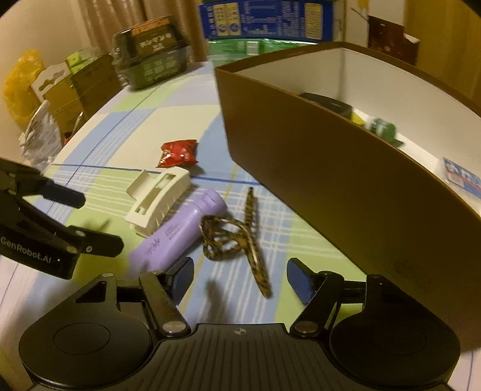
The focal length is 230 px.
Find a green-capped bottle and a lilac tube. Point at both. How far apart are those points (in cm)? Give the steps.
Green-capped bottle: at (383, 129), depth ≈ 21.6 cm
Lilac tube: at (180, 231), depth ≈ 19.8 cm
Difference across the image ≈ 25.4 cm
Depth difference = 21.6 - 19.8 = 1.8 cm
Distance = sqrt(difference across the image^2 + depth difference^2) = sqrt(25.4^2 + 1.8^2) = 25.5 cm
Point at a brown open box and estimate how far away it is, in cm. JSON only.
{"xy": [330, 168], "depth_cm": 14.2}
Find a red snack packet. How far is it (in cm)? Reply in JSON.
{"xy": [179, 152], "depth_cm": 25.8}
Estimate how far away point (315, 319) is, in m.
0.06
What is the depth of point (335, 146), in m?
0.13
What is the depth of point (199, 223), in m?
0.20
